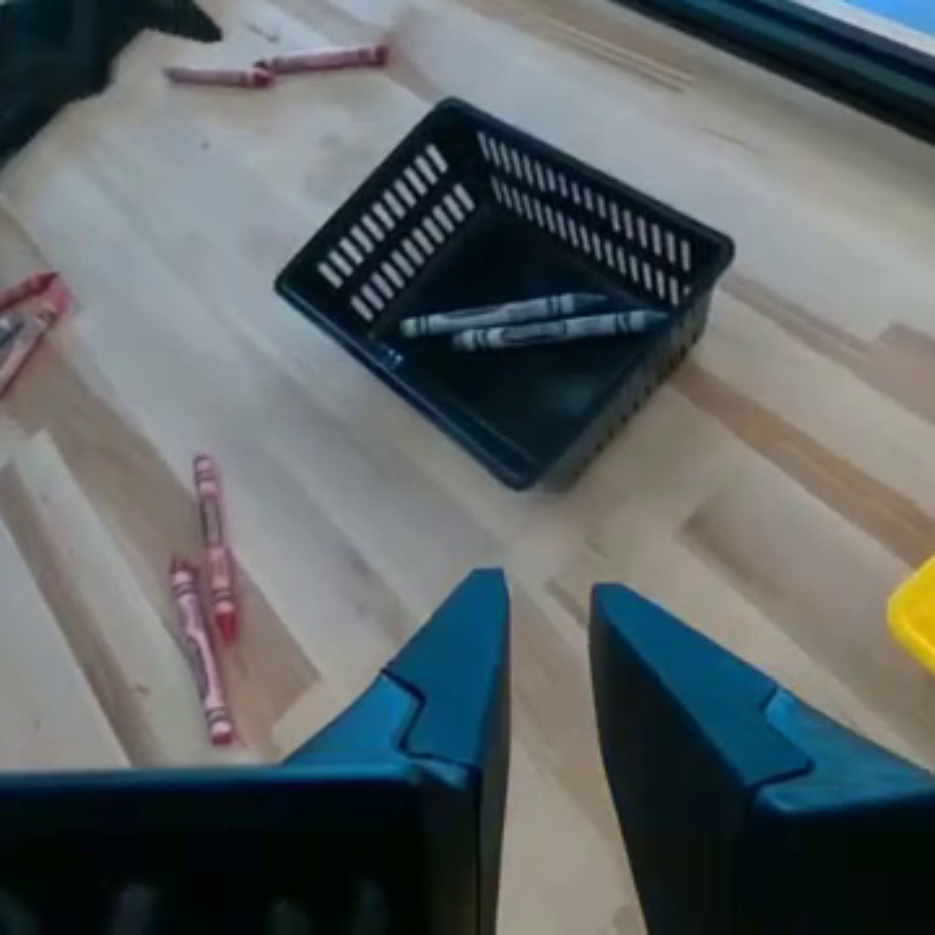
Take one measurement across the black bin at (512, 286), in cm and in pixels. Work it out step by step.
Physical span ≈ 11.2 cm
Edges: (408, 401), (603, 172)
Span in the image = √((603 - 408)² + (401 - 172)²) = 301 px
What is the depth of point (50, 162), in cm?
54.8
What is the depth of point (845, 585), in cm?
28.0
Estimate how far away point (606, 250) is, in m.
0.34
